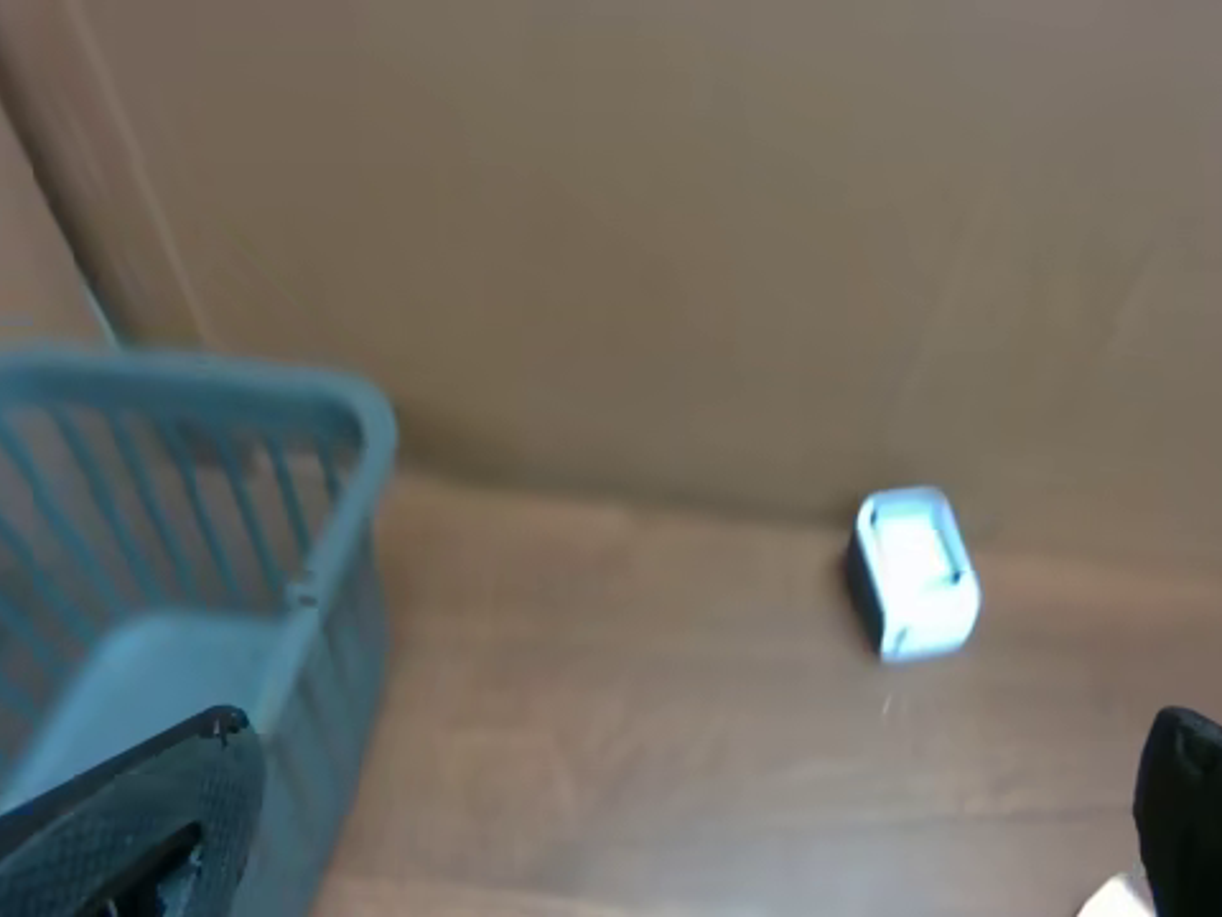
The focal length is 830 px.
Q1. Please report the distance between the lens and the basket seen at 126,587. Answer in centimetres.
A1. roughly 66.7 centimetres

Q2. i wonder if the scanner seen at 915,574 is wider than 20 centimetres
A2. nope

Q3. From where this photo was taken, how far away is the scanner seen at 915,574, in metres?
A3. roughly 0.724 metres

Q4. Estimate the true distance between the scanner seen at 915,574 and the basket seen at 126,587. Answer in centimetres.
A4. roughly 65.8 centimetres

